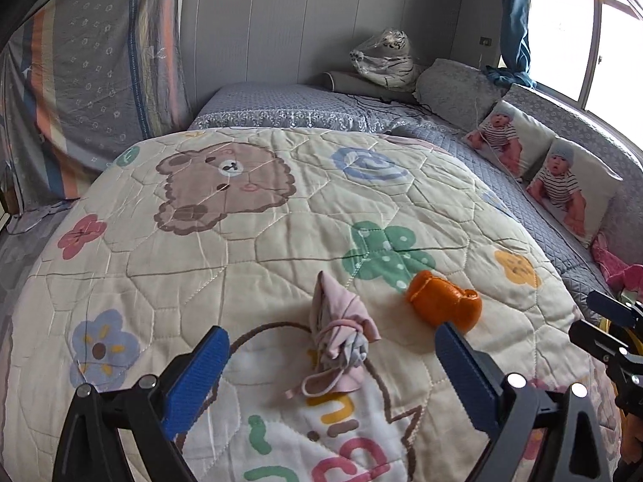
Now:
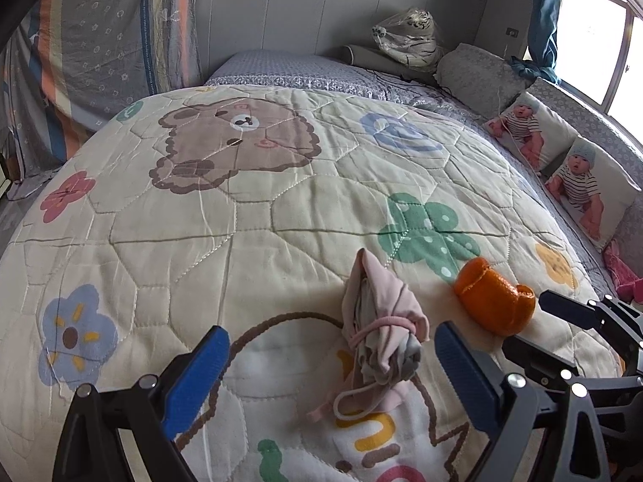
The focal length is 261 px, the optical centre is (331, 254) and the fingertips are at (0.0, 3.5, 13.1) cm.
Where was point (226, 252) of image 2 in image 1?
[221, 280]
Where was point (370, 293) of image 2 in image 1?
[326, 304]
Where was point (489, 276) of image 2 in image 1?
[434, 284]
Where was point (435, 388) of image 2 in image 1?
[389, 377]
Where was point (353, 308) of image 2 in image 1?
[316, 316]
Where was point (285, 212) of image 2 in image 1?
[266, 246]
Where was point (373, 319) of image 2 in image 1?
[328, 322]
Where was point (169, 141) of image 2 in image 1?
[167, 187]
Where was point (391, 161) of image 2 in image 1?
[358, 192]
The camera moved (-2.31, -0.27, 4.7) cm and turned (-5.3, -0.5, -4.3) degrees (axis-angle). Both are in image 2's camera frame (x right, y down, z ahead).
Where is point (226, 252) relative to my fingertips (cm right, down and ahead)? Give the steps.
In image 1: (221, 280)
Lens distortion: small
Corrected for the turn = (221, 280) rotated by (5.3, 0.5, 4.3) degrees = (223, 248)
Disparity in y = 248 - 252 = -4 px, too small to triangulate
Depth: about 15.9 cm
Right of the camera: about -6.8 cm
Down from the camera: about -0.1 cm
Offset = (right, down, depth) - fingertips = (-6.8, -0.1, 15.9) - (0.0, 3.5, 13.1) = (-6.8, -3.6, 2.8) cm
Would closing now pinch that exact spot? no
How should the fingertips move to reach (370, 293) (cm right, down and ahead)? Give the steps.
In image 1: (326, 304)
Lens distortion: small
Corrected for the turn = (326, 304) rotated by (5.3, 0.5, 4.3) degrees = (326, 279)
Disparity in x = 326 - 370 = -44 px
Pixels from centre = 326 - 331 = -5 px
Depth = (focal length * move right - pixels from centre * move ahead) / disparity = (261 * (-2.31) - (-5) * 4.7) / (-44) = (-602.91 - (-23.5)) / (-44) = -579.41 / (-44) = 13.2 cm
Right of the camera = (x - centre x) * depth / focal length = (370 - 331) * 13.2 / 261 = 2.0 cm
Down from the camera = (y - centre y) * depth / focal length = (293 - 254) * 13.2 / 261 = 2.0 cm
Offset = (right, down, depth) - fingertips = (2.0, 2.0, 13.2) - (0.0, 3.5, 13.1) = (2.0, -1.5, 0.1) cm
Would closing now pinch that exact spot? maybe
